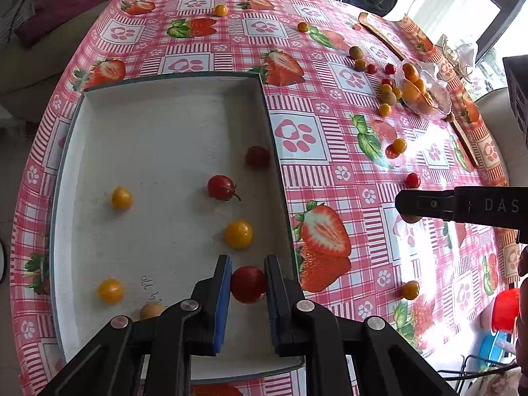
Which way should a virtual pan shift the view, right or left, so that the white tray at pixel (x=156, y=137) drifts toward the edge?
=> right
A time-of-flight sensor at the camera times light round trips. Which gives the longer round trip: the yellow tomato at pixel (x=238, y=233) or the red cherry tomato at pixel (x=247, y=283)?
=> the yellow tomato
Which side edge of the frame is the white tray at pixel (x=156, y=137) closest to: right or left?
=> left
